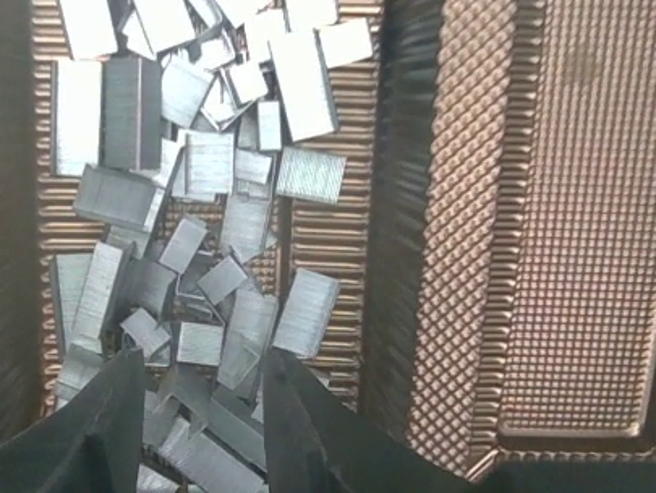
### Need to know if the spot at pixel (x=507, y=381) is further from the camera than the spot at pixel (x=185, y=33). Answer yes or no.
Yes

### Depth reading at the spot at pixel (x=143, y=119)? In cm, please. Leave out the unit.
17.5

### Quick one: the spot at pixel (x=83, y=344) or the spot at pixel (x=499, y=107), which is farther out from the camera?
spot at pixel (x=83, y=344)

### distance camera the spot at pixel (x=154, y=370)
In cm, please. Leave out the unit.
19.8

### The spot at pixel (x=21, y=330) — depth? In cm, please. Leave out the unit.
17.1

